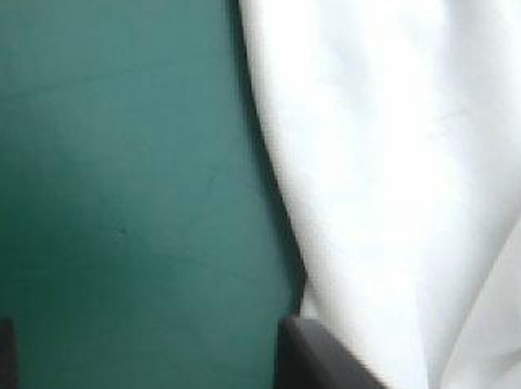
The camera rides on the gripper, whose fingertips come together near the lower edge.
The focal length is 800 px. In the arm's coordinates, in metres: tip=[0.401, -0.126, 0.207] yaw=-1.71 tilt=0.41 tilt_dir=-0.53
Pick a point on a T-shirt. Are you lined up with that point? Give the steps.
T-shirt: at (443, 91)
Going straight down, the gripper lands at: (83, 277)
Error right in the image ≈ 0.117 m
Error up in the image ≈ 0.055 m
Image right, in the arm's axes = (cos(yaw), sin(yaw)) = (cos(-1.71), sin(-1.71)) = (-0.139, -0.990)
Image up, in the arm's axes = (-sin(yaw), cos(yaw)) = (0.990, -0.139)
Move = error right × image right + error up × image up = 0.117 × (-0.139, -0.990) + 0.055 × (0.990, -0.139) = (0.038, -0.123) m
Target = tip + move = (0.401, -0.126) + (0.038, -0.123) = (0.439, -0.249) m
Length of the move = √(0.038² + (-0.123)²) = 0.129 m
Lined up (within 0.02 m)? 0.129 ≥ 0.02, so no
